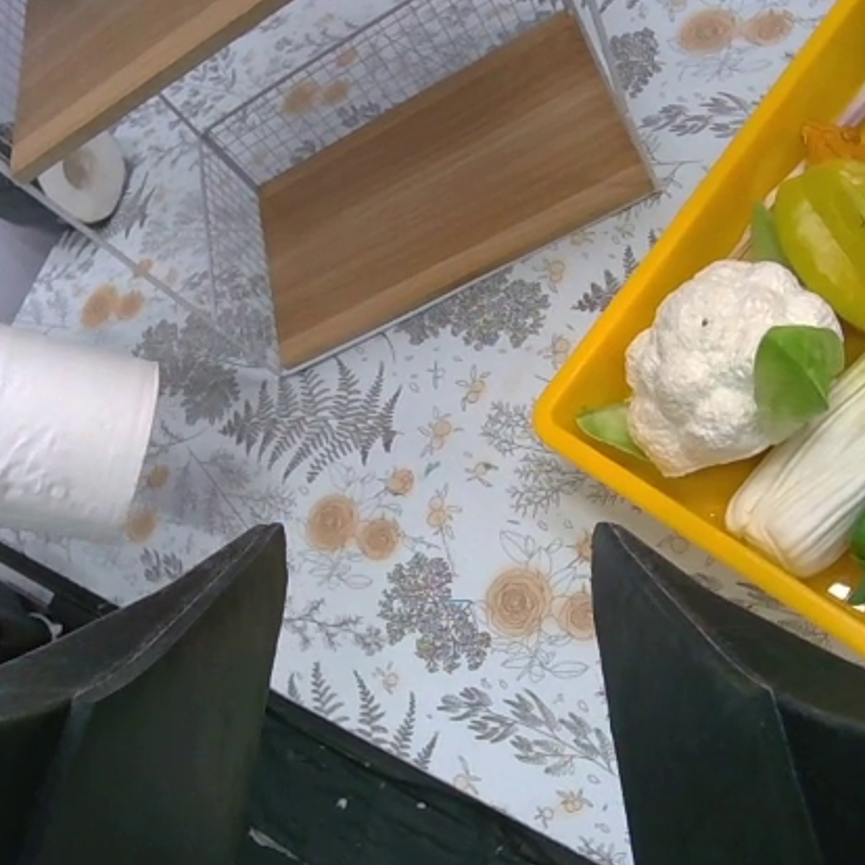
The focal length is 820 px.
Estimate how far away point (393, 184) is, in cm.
62.6
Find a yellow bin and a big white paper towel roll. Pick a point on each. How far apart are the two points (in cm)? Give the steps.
Yellow bin: pixel (834, 61), depth ~ 45.8 cm
Big white paper towel roll: pixel (40, 427), depth ~ 41.8 cm
Gap in the image plane ~ 47.4 cm
Depth gap = 45.8 - 41.8 = 4.0 cm
Total distance = sqrt(gap in the image plane**2 + depth gap**2) = sqrt(47.4**2 + 4.0**2) = 47.6 cm
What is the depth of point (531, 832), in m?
0.429
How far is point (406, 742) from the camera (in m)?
0.476
